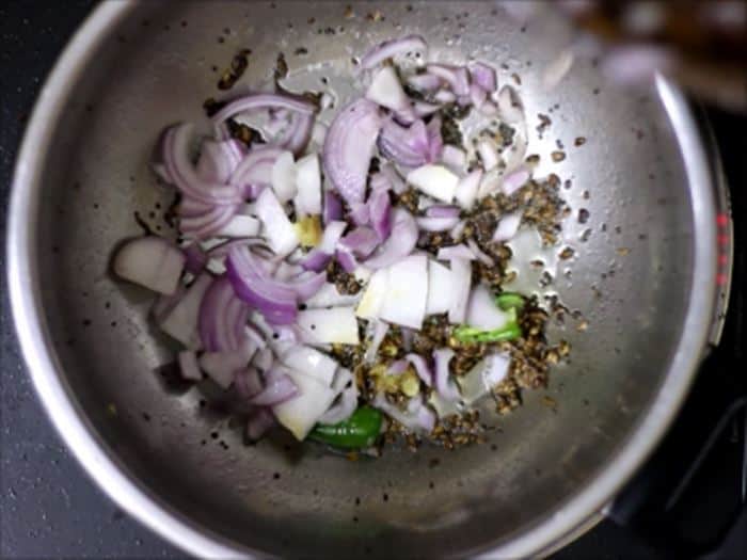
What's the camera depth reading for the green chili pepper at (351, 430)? About 560 millimetres.
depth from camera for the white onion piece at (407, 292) Its depth is about 560 millimetres.
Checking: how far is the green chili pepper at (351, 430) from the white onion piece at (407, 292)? Close to 54 millimetres.
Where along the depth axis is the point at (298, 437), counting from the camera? Looks like 563 millimetres.
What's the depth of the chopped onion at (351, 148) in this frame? Estimated at 565 millimetres.
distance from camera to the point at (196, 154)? Approximately 566 millimetres.
